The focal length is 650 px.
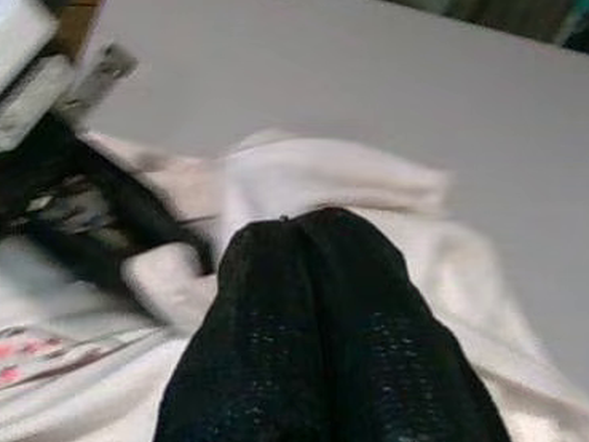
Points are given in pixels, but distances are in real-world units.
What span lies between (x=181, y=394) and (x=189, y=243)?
0.18 m

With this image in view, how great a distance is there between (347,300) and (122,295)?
0.17 metres

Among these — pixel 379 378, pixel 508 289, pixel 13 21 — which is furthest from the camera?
pixel 508 289

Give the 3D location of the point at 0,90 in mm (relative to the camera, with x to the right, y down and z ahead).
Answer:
(-97, -43, 204)

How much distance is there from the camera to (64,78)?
0.23 meters

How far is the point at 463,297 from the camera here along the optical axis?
0.966 ft

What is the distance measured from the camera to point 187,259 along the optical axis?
24.1 cm

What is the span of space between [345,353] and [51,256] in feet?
0.60

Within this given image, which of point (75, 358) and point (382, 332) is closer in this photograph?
point (382, 332)

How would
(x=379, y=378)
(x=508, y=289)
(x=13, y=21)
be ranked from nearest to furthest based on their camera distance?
(x=379, y=378) < (x=13, y=21) < (x=508, y=289)

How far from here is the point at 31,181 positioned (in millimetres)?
222

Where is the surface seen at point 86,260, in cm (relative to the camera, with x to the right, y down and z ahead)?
(-7.4, 1.4, 22.7)

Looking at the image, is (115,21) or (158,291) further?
(115,21)

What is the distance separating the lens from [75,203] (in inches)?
9.18

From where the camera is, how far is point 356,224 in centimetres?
9.0

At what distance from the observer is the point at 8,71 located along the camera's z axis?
202 millimetres

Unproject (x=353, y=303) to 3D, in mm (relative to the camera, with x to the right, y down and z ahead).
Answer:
(6, 9, 72)

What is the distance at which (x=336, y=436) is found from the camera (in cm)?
6.3

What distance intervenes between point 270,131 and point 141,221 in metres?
0.13

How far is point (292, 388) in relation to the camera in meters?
0.06

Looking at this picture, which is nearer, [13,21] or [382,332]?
[382,332]

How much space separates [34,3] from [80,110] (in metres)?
0.06

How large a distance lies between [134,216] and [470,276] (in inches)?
6.21
